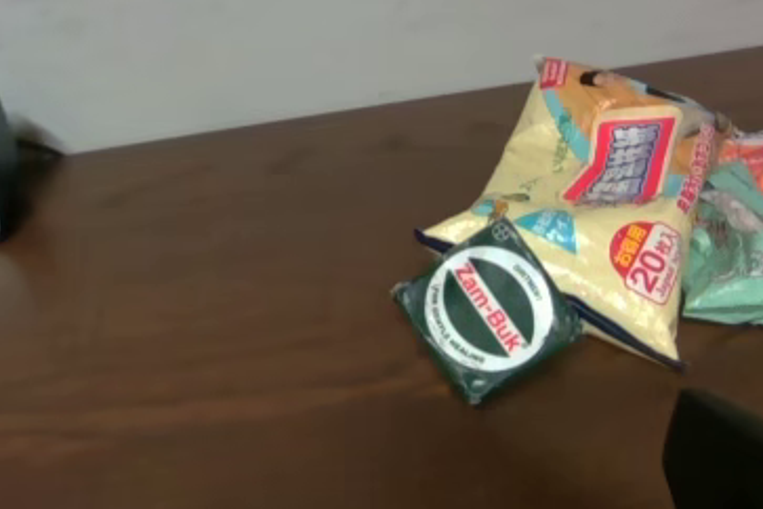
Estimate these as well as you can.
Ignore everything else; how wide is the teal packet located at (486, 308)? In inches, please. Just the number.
2.5
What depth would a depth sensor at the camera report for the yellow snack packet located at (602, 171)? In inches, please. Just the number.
15.5
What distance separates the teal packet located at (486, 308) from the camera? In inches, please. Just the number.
12.1
